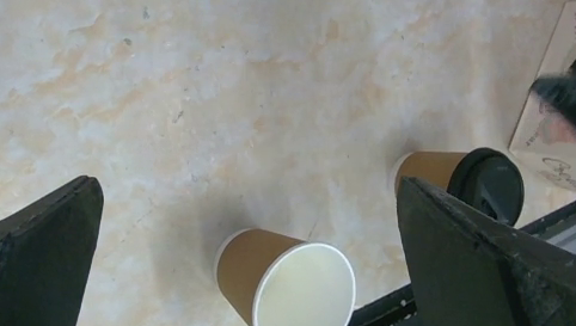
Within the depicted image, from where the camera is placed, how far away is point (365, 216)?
0.524m

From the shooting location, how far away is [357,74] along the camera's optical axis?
49.2 centimetres

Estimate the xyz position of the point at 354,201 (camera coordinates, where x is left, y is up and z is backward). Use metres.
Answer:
(-0.063, -0.036, -0.513)

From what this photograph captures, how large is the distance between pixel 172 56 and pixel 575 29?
20.07 inches

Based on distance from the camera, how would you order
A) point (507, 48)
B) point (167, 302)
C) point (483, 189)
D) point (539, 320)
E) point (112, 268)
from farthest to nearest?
point (507, 48) → point (483, 189) → point (167, 302) → point (112, 268) → point (539, 320)

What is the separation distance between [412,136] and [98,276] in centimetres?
33.3

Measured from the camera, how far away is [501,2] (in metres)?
0.594

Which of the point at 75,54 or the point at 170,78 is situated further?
the point at 170,78

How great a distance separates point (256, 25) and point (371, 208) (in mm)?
218

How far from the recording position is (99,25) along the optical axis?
1.158 ft

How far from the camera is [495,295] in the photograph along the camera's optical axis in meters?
0.094

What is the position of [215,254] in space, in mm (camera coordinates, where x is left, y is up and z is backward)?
(62, -76, -437)

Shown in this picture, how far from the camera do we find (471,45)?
1.886ft

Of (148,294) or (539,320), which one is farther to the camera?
(148,294)

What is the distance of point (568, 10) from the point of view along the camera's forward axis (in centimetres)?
65.3

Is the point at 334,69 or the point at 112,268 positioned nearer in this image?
the point at 112,268

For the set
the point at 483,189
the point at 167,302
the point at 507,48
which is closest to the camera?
the point at 167,302

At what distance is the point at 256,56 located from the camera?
1.403 ft

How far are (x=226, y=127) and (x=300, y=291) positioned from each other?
0.141m

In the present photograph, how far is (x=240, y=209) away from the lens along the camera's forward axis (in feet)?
1.453

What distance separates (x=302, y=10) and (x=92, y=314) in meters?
0.300

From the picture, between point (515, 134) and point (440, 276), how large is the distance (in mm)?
576

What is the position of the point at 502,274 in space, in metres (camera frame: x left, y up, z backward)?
(-0.036, -0.018, -0.091)
